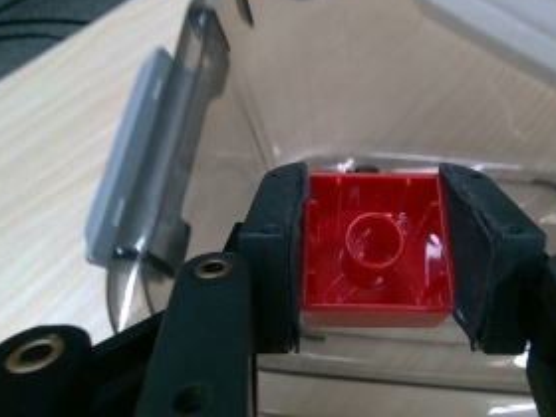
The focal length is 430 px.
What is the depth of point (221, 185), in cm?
17.6
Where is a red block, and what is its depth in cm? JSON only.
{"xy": [374, 269], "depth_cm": 9.2}
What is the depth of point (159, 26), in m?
0.332
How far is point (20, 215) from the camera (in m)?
0.260
